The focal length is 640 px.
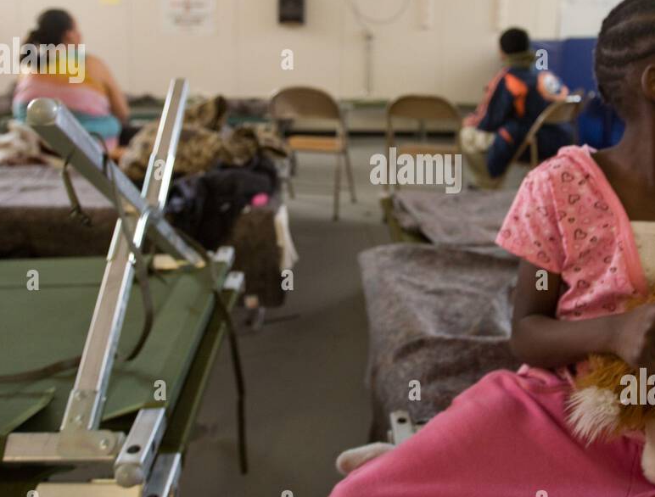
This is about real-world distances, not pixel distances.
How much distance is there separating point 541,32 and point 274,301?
5.23m

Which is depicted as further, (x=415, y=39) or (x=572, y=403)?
(x=415, y=39)

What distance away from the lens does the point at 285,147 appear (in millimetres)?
3171

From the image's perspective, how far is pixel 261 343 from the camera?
7.23ft

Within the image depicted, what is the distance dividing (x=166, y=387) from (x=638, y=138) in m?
0.82

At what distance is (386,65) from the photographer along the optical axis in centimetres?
637

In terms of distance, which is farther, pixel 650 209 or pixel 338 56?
pixel 338 56

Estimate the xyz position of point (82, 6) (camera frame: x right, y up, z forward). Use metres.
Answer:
(-2.26, 2.27, 6.19)

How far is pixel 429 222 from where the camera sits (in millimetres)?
2111

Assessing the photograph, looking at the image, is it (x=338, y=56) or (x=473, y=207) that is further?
(x=338, y=56)

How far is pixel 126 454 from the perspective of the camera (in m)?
0.93

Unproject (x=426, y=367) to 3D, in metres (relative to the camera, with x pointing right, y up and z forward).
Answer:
(0.19, -0.22, 1.19)

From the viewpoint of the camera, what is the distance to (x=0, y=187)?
7.66 feet

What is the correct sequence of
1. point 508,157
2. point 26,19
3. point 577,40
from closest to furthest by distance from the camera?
point 508,157 < point 577,40 < point 26,19

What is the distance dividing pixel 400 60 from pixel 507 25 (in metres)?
1.16

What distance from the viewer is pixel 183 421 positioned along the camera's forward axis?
1.10 meters

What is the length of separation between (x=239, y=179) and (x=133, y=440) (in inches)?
53.4

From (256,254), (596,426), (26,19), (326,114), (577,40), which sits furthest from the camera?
(26,19)

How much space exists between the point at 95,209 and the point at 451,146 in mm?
2392

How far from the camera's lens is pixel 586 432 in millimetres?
688

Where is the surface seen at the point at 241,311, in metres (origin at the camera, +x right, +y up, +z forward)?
(-0.31, -0.23, 2.43)

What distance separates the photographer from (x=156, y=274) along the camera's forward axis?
5.39ft

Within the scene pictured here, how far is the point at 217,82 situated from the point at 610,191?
6.03m
